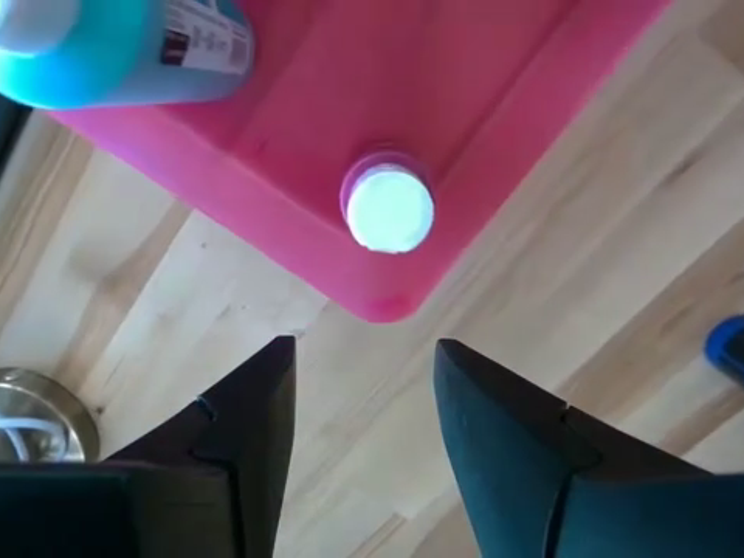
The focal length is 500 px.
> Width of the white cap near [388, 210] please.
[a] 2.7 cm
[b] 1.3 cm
a
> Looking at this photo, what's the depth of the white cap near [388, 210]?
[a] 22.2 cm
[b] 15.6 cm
b
